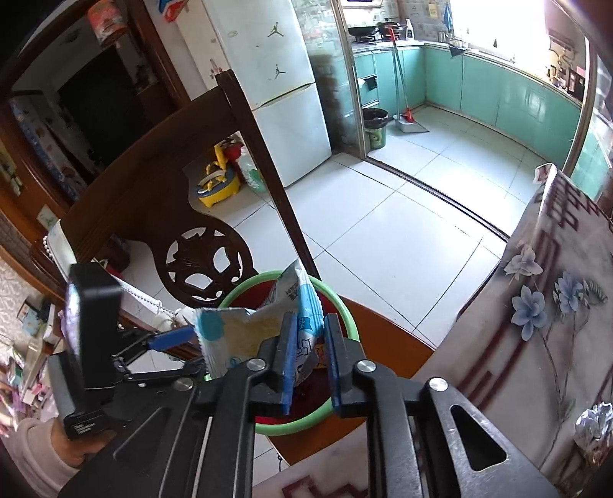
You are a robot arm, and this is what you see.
What margin of depth does pixel (393, 69) have over pixel (115, 207)? [centimeters]
about 113.9 cm
In the actual world, pixel (393, 69) is how far from pixel (294, 97)? [centimeters]
about 102.1 cm
Of the two, pixel (446, 90) and pixel (294, 97), which is closest to the camera?
pixel (294, 97)
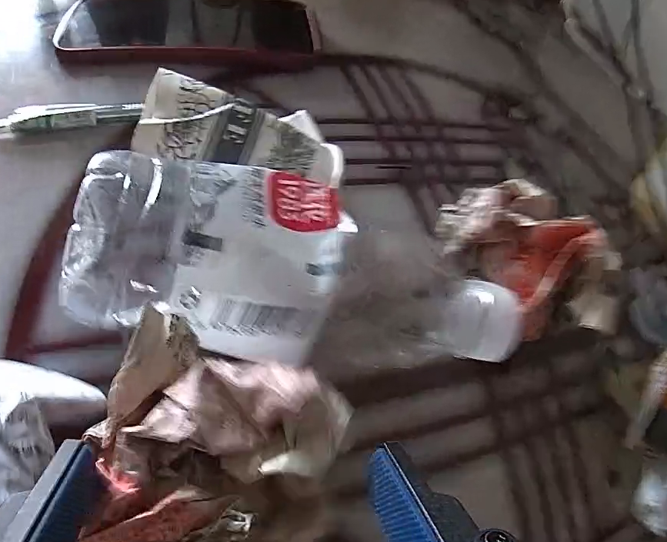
What margin of depth does pixel (63, 231) have over pixel (96, 235)? [centimeters]
about 4.5 cm
In the actual world, pixel (58, 519) is how far from pixel (63, 231)? [centimeters]
about 14.4 cm
Of the two, pixel (58, 519) and pixel (181, 393), which is closest to the camera?
pixel (58, 519)
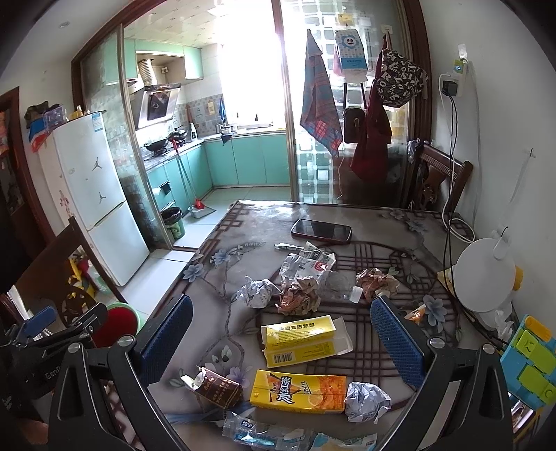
What margin of depth does pixel (271, 175) have over pixel (348, 203)? [centimeters]
about 155.6 cm
In the actual world, pixel (384, 281) is how far from pixel (191, 391)? [centimeters]
about 40.6 cm
Of the two, pixel (384, 281) and pixel (191, 391), which is closest to the camera?
pixel (191, 391)
